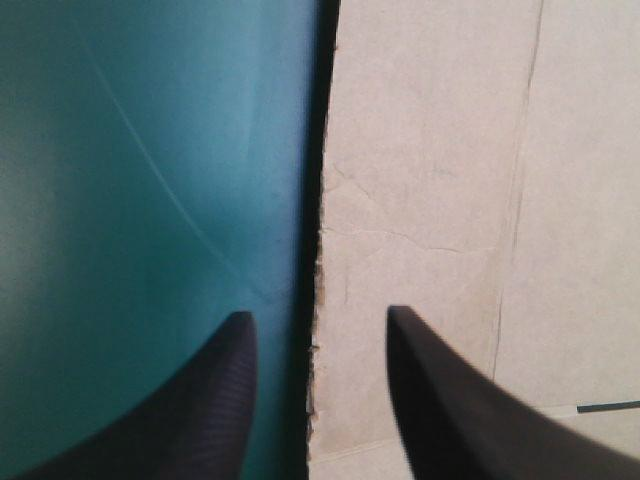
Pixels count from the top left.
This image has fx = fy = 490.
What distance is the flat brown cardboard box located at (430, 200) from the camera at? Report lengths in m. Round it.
0.22 m
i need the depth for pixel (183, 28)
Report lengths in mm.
179 mm
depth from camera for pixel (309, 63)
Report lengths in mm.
196 mm
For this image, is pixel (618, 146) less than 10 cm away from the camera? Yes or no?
no
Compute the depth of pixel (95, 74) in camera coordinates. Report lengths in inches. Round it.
7 in
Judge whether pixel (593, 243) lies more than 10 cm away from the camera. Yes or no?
yes
